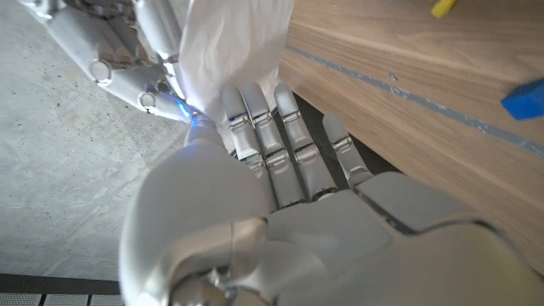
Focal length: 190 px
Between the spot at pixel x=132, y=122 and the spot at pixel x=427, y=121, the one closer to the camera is the spot at pixel x=427, y=121.
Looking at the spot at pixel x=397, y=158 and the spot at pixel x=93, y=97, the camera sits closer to the spot at pixel x=397, y=158.
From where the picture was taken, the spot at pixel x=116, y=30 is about 153mm away.
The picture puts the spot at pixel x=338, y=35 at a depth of 386mm.
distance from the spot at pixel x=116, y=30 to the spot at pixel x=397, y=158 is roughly 584mm
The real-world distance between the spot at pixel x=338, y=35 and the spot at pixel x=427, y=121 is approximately 227mm.
